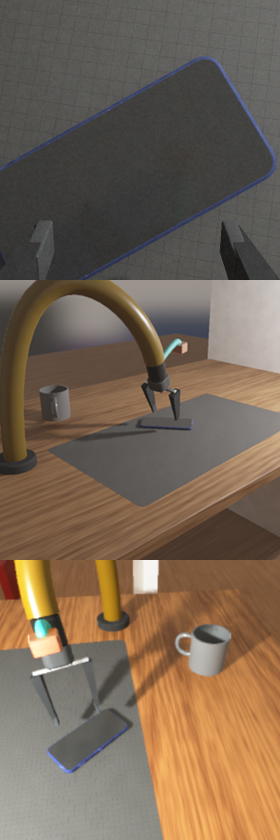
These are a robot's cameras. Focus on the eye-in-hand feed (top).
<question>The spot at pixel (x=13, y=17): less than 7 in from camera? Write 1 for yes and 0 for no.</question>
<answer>0</answer>
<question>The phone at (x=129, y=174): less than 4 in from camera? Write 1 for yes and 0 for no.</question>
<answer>0</answer>
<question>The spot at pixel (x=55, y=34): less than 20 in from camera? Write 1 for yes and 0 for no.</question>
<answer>1</answer>
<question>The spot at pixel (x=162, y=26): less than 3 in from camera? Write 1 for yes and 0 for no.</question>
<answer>0</answer>
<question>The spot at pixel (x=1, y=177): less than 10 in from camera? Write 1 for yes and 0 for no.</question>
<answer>1</answer>
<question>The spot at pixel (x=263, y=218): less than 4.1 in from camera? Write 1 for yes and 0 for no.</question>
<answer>0</answer>
